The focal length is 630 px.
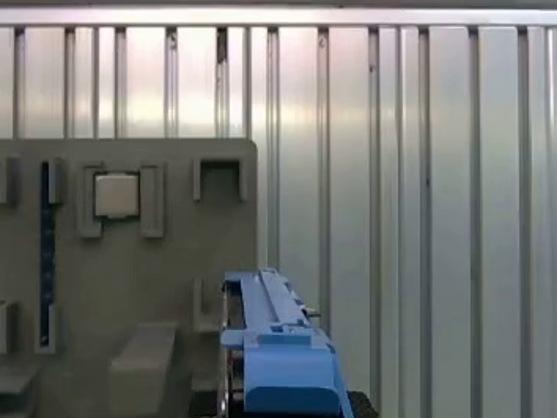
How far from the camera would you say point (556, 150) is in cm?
51.0

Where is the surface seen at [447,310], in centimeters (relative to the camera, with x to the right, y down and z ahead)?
(13.2, 7.9, 50.5)

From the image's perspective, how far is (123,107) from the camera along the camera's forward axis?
1.578 ft

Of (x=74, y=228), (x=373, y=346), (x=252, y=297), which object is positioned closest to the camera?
(x=252, y=297)

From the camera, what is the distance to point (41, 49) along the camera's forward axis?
0.474 metres

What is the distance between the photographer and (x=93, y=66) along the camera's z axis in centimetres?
47.9

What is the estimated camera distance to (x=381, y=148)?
1.632 feet

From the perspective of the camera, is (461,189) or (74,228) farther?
(461,189)

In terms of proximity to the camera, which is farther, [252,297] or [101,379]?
[101,379]

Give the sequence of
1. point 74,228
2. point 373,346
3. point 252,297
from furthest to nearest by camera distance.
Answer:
point 373,346 → point 74,228 → point 252,297

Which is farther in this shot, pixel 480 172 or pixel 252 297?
pixel 480 172

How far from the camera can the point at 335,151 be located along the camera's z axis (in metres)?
0.495

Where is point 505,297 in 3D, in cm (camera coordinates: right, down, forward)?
(17.9, 7.0, 50.9)

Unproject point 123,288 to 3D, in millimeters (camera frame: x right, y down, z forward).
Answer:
(-119, 61, 474)

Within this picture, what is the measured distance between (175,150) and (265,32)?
0.117 metres

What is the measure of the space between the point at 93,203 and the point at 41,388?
0.485ft

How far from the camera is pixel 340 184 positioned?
0.496m

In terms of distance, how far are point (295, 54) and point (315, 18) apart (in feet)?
0.108

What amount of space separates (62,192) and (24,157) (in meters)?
0.040

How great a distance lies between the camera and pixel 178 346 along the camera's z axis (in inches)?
18.89

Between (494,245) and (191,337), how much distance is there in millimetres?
249

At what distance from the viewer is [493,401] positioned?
1.675 ft

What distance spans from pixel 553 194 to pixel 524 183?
0.024m
